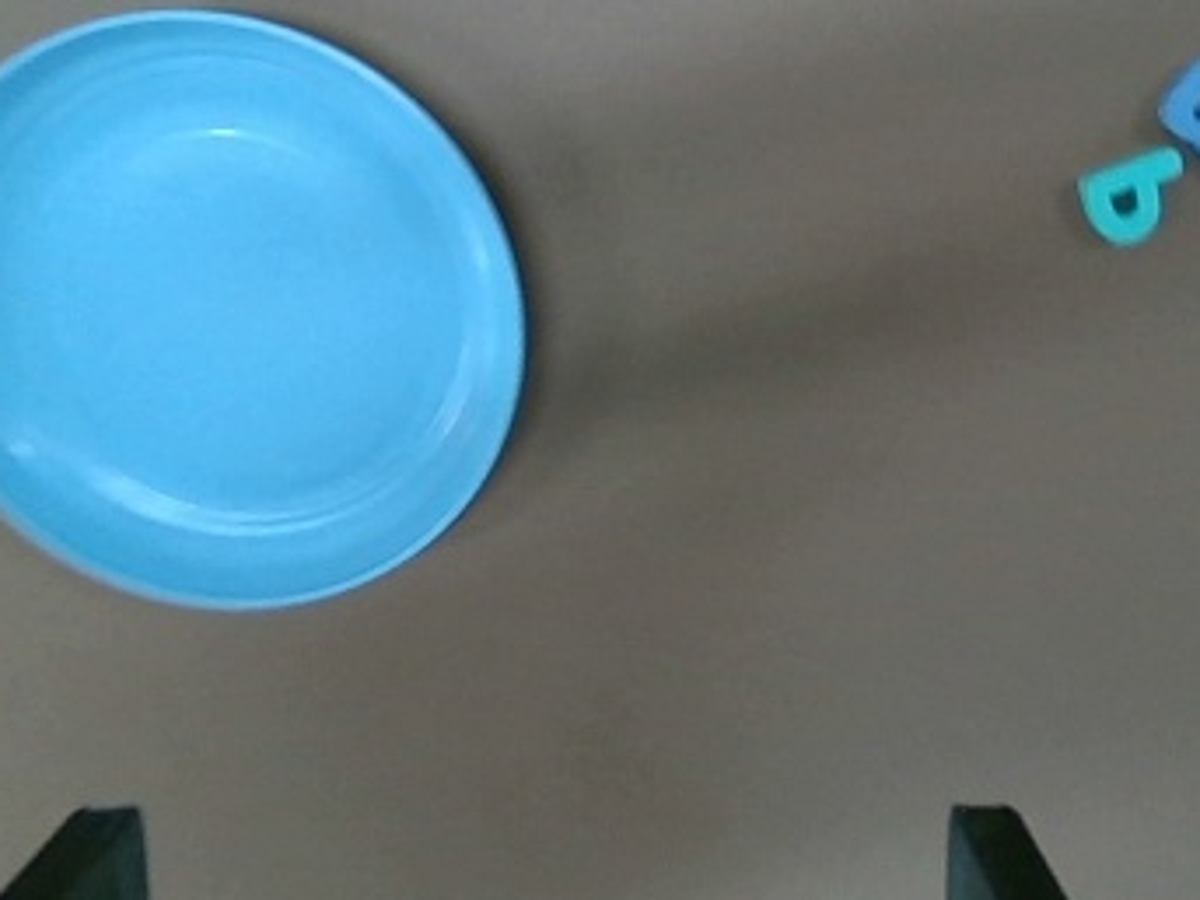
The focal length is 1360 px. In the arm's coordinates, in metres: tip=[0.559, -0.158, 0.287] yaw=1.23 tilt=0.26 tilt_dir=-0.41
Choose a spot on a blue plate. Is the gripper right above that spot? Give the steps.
Blue plate: pixel (211, 306)
Spot straight below the gripper: (619, 213)
Gap right in the picture ≈ -0.135 m
Gap up in the picture ≈ -0.028 m
Picture right, in the arm's axes = (cos(yaw), sin(yaw)) = (cos(1.23), sin(1.23)) = (0.334, 0.942)
Picture up, in the arm's axes = (-sin(yaw), cos(yaw)) = (-0.942, 0.334)
Move = gap right × picture right + gap up × picture up = -0.135 × (0.334, 0.942) + (-0.028) × (-0.942, 0.334) = (-0.019, -0.137) m
Goal = tip + move = (0.559, -0.158) + (-0.019, -0.137) = (0.540, -0.295) m
Distance to move = √((-0.019)² + (-0.137)²) = 0.138 m
Lined up (within 0.02 m)? 0.138 ≥ 0.02, so no
